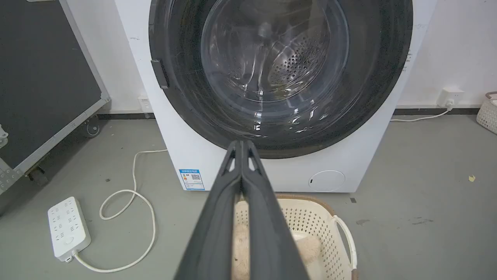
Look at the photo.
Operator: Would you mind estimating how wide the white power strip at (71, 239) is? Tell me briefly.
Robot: That'd be about 11.5 centimeters.
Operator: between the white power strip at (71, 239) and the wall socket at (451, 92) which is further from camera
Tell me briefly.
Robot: The wall socket is farther.
